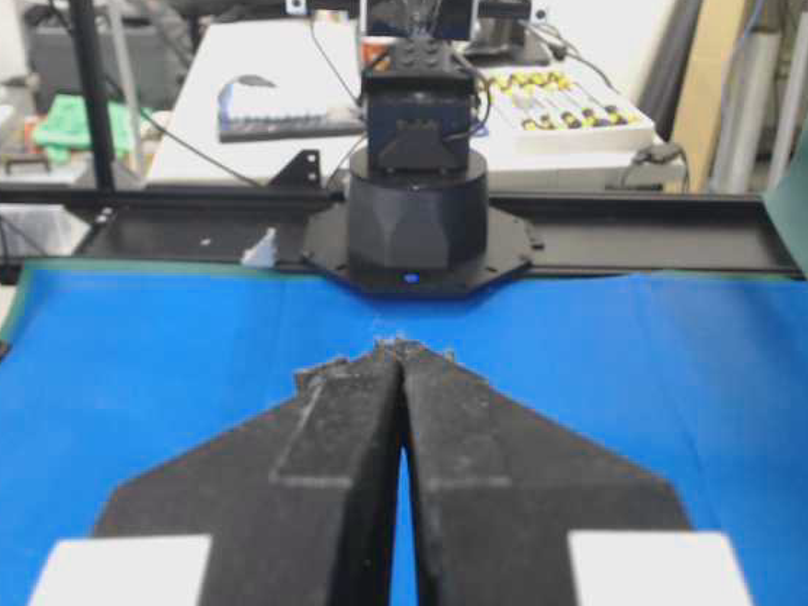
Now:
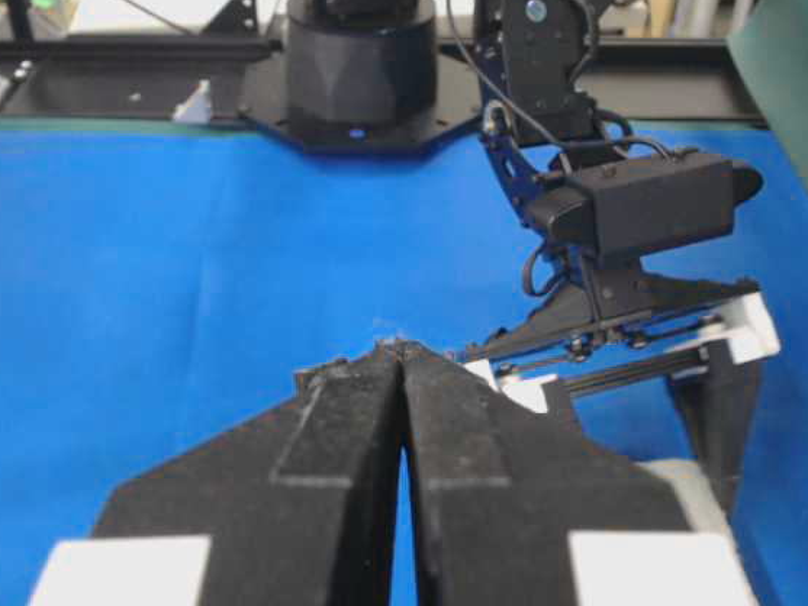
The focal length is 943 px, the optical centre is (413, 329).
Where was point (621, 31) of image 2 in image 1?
[660, 187]
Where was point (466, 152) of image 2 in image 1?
[513, 296]
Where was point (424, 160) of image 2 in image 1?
[475, 304]
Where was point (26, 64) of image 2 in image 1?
[107, 211]
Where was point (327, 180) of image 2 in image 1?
[382, 321]
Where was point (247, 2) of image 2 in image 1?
[311, 158]
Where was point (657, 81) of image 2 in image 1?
[696, 234]
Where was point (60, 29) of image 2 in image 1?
[139, 180]
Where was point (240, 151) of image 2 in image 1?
[301, 293]
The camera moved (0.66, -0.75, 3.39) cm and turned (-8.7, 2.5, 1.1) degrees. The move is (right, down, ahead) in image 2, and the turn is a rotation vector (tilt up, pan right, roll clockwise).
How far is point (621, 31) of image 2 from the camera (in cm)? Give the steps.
In image 1: (660, 187)
Lens distortion: small
Without the rotation = (660, 187) rotated by (8.7, -2.5, -1.1) degrees = (620, 34)
Shift in y = 34 - 31 = 3 px, too small to triangulate
Depth ~ 108.3 cm
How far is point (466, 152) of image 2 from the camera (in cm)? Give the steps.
In image 1: (513, 296)
Lens distortion: small
Without the rotation = (513, 296) rotated by (8.7, -2.5, -1.1) degrees = (471, 150)
Shift in x = 471 - 466 = 5 px, too small to triangulate
Depth ~ 76.5 cm
